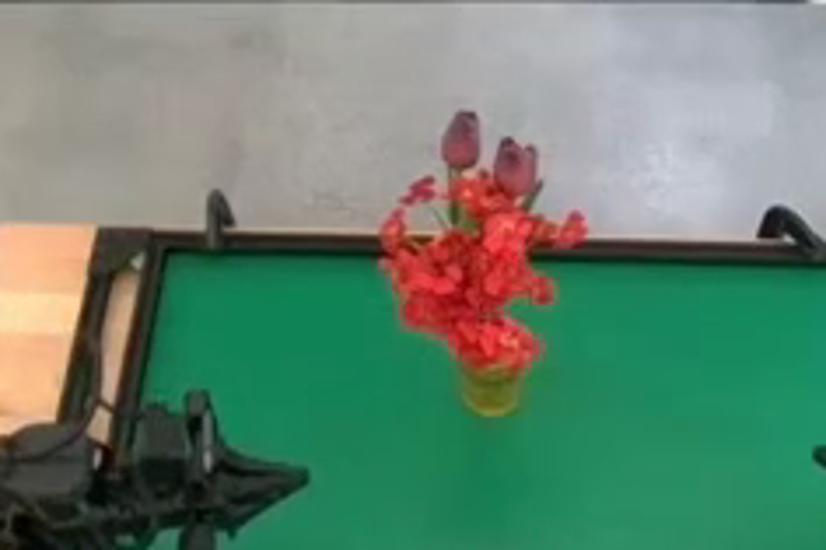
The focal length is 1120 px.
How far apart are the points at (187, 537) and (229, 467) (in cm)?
7.9
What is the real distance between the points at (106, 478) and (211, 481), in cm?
8.1
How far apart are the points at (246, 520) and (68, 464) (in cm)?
15.9
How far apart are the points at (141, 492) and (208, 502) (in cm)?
5.1
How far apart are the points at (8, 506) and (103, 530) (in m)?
0.072
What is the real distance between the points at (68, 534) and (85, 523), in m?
0.018
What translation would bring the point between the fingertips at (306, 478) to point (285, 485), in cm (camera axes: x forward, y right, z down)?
-1.5, -1.4, 0.5
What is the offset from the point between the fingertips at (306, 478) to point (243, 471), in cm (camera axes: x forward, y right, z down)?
-1.5, -4.8, -0.6
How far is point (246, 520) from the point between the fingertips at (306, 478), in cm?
5.9
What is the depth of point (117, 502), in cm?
87.5
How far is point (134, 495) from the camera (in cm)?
86.9
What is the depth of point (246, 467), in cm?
91.3
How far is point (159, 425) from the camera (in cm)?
85.0
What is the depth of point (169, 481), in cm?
85.7
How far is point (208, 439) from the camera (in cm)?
94.2
